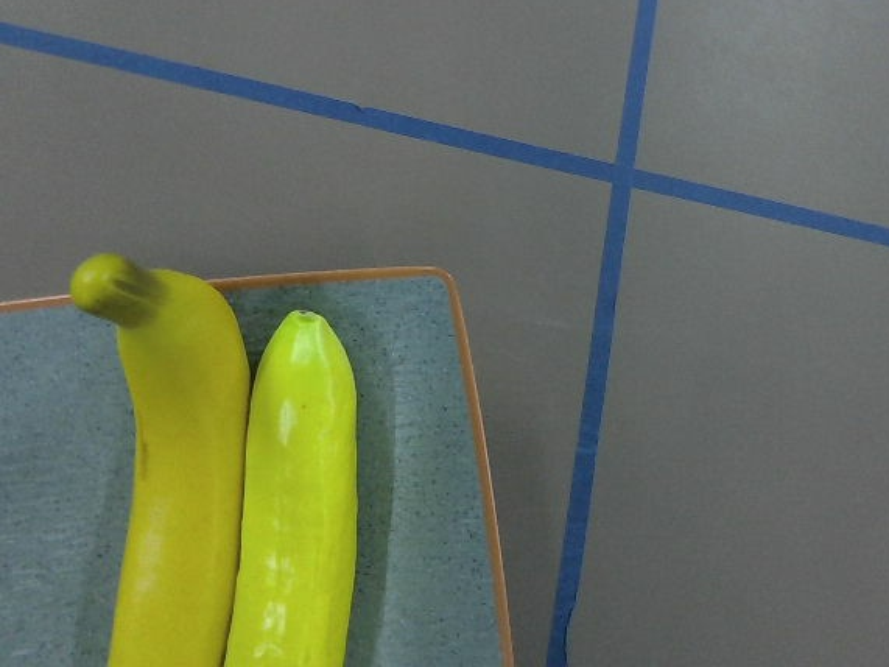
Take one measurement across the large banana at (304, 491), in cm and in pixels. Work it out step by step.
Real size ~ 3.7 cm
Opposite edges: (245, 486), (355, 497)
Apparent size = sqrt((355 - 245)**2 + (497 - 486)**2) = 111 px
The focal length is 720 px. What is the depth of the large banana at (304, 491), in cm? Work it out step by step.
Distance from the camera = focal length * real size / apparent size = 720 * 3.7 / 111 = 24.0 cm
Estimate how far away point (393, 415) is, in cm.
27.7
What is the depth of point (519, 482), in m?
0.330
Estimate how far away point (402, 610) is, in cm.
26.6
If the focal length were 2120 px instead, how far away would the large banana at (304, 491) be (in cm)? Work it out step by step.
Distance from the camera = focal length * real size / apparent size = 2120 * 3.7 / 111 = 70.7 cm
